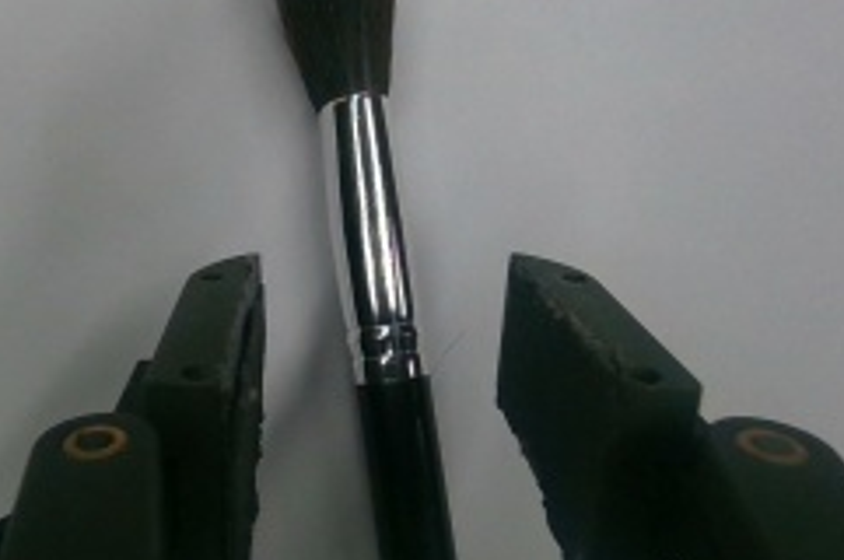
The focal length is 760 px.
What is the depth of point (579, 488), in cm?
7.8
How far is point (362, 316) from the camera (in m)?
0.121
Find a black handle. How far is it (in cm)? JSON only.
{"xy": [407, 491], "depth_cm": 11.7}
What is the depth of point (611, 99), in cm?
13.8
